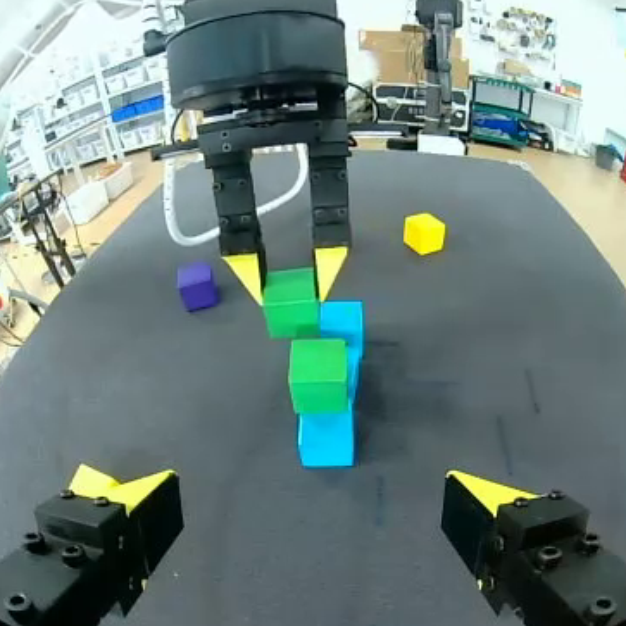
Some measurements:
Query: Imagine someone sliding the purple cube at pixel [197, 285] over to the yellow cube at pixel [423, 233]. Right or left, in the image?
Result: Right.
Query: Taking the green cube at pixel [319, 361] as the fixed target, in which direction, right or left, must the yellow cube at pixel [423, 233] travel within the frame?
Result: Left.
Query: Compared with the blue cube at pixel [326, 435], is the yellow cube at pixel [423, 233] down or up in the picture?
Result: Up.
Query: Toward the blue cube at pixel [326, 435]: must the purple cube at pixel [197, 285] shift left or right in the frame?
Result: Right.
